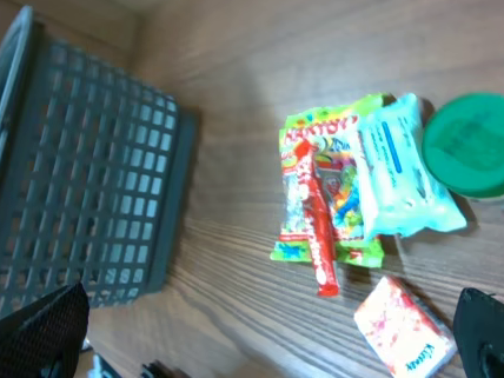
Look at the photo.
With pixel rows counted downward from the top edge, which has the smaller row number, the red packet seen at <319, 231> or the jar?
The jar
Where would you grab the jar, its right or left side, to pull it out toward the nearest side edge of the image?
Right
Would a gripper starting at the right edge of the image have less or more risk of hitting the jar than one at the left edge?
More
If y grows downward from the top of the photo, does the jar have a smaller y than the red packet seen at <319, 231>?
Yes
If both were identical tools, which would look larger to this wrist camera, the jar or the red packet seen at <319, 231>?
The jar
